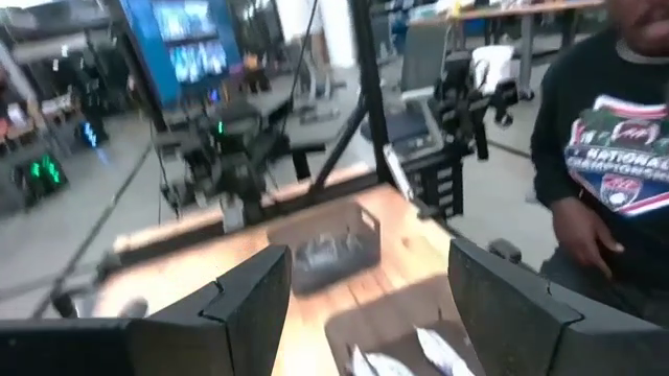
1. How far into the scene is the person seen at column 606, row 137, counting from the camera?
approximately 605 millimetres
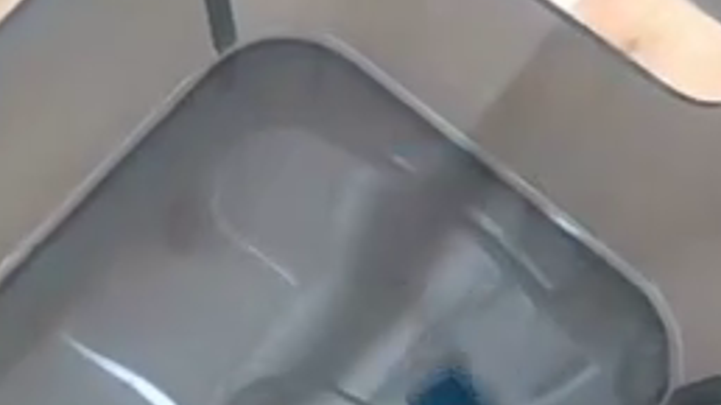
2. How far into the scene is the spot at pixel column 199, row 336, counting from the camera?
approximately 190 millimetres
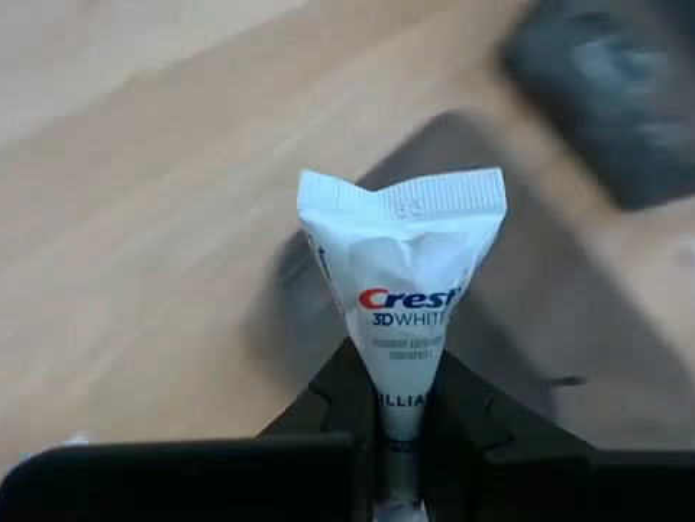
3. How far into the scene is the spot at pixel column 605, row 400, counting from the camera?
approximately 317 millimetres
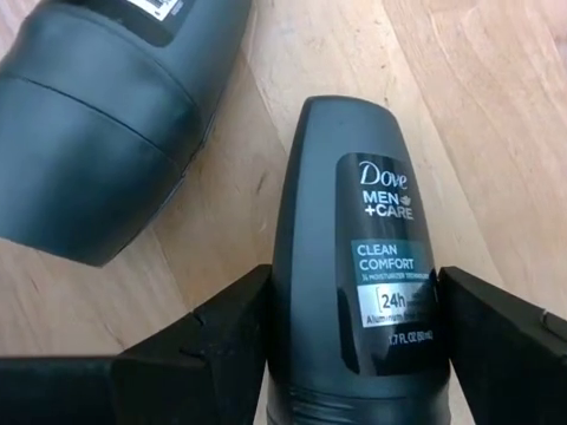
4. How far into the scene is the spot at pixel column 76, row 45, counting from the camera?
approximately 87 millimetres
